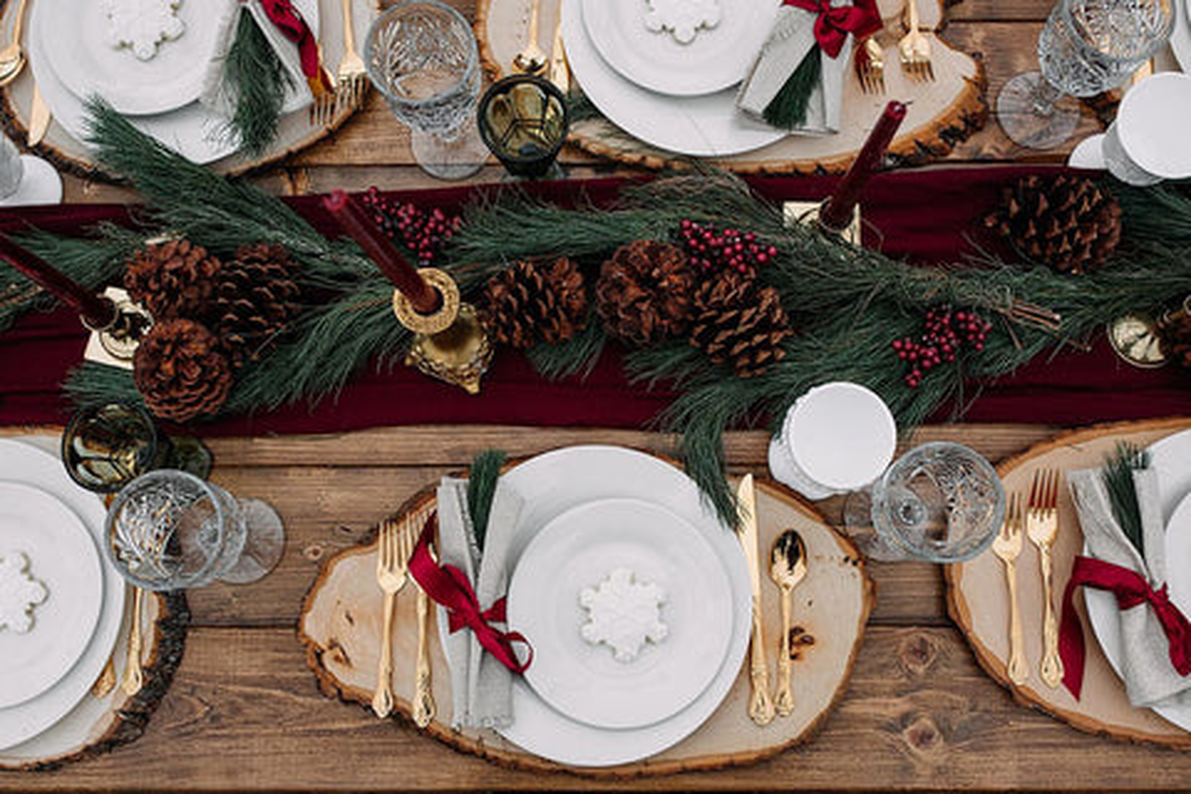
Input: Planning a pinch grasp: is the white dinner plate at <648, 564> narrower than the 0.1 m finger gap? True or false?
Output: false
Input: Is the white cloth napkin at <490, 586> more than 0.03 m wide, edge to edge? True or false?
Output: true
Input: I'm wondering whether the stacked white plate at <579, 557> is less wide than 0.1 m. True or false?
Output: false
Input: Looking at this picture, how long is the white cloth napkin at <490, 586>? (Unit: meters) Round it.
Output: approximately 0.22 m
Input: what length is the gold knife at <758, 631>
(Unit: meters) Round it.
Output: approximately 0.22 m
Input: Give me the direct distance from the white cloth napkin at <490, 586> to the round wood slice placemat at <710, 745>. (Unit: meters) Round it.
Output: approximately 0.25 m
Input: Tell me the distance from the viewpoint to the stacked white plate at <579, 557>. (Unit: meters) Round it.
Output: approximately 1.05 m
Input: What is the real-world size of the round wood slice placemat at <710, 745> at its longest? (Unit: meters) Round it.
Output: approximately 0.50 m
